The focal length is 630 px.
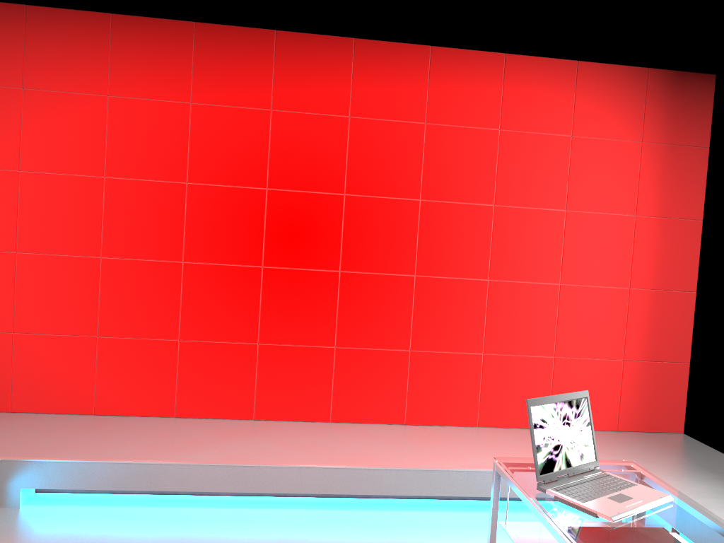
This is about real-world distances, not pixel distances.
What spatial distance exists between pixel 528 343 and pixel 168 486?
244cm

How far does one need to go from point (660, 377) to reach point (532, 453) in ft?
4.16

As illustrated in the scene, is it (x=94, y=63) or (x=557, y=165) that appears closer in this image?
(x=94, y=63)

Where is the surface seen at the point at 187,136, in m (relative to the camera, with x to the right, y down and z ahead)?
(-1.09, -0.84, 3.93)

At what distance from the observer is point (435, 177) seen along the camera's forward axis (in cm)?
412

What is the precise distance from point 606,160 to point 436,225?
1251mm

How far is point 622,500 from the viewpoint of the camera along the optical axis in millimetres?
1937

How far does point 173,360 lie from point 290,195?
1292 mm

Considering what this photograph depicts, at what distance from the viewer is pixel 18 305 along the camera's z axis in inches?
153

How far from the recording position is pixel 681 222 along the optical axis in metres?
4.33

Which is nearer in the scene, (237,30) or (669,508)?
(669,508)

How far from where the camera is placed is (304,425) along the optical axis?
404cm

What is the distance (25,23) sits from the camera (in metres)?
3.79

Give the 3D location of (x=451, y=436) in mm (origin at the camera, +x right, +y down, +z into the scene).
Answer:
(571, 1053, 4000)

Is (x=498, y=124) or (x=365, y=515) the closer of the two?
(x=365, y=515)

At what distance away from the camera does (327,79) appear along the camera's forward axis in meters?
4.01

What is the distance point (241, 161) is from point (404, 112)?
110cm

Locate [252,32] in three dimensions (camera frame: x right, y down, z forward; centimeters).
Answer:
(-69, -150, 394)

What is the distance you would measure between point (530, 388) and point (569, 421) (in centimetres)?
218

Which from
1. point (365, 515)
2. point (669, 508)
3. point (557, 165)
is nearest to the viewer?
point (669, 508)

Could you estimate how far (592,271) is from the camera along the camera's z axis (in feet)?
14.0

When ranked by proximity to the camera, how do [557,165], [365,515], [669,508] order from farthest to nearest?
1. [557,165]
2. [365,515]
3. [669,508]

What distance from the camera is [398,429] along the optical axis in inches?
161
